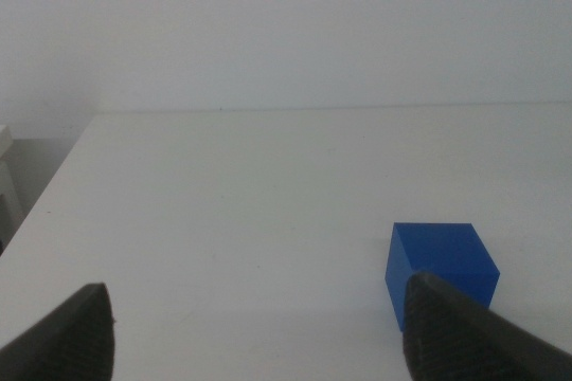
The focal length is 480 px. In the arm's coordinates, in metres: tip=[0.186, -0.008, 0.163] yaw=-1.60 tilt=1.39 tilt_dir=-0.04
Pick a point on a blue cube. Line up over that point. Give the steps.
Blue cube: pixel (441, 249)
Going straight down, the gripper lands: below the picture
Error right in the picture ≈ 0.117 m
Error up in the picture ≈ 0.148 m
Picture right, in the arm's axes = (cos(yaw), sin(yaw)) = (cos(-1.60), sin(-1.60)) = (-0.029, -1.000)
Picture up, in the arm's axes = (-sin(yaw), cos(yaw)) = (1.000, -0.029)
Move = error right · picture right + error up · picture up = 0.117 · (-0.029, -1.000) + 0.148 · (1.000, -0.029) = (0.145, -0.121) m
Target = tip + move = (0.186, -0.008) + (0.145, -0.121) = (0.331, -0.129) m
Distance to move = √(0.145² + (-0.121)²) = 0.189 m
Lined up before moving (within 0.02 m)? 0.189 ≥ 0.02, so no
